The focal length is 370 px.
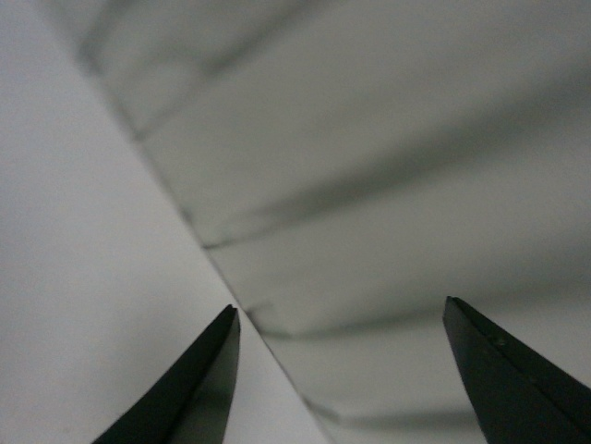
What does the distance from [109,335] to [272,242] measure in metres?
0.166

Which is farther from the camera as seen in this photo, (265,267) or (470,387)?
(265,267)

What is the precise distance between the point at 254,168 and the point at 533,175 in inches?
8.35

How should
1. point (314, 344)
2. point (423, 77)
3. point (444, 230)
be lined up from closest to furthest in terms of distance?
point (423, 77)
point (444, 230)
point (314, 344)

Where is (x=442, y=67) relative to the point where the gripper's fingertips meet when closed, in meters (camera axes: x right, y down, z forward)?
(0.084, -0.122, 0.128)

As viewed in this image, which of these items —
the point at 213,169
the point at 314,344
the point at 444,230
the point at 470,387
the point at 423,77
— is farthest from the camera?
the point at 314,344

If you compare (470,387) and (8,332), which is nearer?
(470,387)

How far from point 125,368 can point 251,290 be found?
14.9 centimetres

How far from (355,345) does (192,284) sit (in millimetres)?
187

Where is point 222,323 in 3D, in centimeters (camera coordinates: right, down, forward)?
(-1.8, 2.3, 8.9)

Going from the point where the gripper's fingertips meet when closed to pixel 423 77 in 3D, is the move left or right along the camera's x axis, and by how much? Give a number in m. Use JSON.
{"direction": "right", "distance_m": 0.074}

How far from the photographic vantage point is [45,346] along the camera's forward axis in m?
0.279

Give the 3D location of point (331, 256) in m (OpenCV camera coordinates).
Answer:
(0.032, 0.027, 0.333)

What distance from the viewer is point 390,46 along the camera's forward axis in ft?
0.758

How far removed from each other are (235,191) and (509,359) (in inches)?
11.95

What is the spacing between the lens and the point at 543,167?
226 millimetres

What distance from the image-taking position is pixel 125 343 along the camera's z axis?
32.8cm

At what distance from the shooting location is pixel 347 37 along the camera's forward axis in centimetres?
23.8

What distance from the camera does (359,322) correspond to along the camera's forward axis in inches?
14.00

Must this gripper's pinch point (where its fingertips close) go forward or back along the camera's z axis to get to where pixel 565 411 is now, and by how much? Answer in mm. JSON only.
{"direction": "back", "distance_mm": 39}

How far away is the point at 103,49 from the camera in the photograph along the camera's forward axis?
350mm

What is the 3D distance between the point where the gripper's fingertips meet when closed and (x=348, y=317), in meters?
0.271

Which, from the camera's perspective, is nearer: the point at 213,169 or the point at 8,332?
the point at 8,332

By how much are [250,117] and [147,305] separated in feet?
0.678

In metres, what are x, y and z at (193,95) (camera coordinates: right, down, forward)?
(-0.089, -0.113, 0.318)

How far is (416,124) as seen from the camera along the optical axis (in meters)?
0.256

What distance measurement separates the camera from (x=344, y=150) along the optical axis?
286mm
